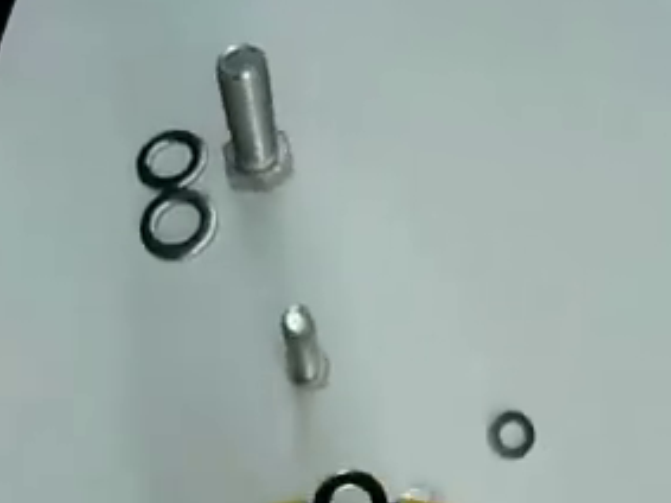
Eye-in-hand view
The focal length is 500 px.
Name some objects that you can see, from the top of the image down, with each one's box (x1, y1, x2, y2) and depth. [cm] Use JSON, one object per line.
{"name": "silver metal bolt", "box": [216, 45, 292, 190], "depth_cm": 20.6}
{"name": "silver metal bolt", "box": [280, 304, 330, 389], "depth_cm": 17.0}

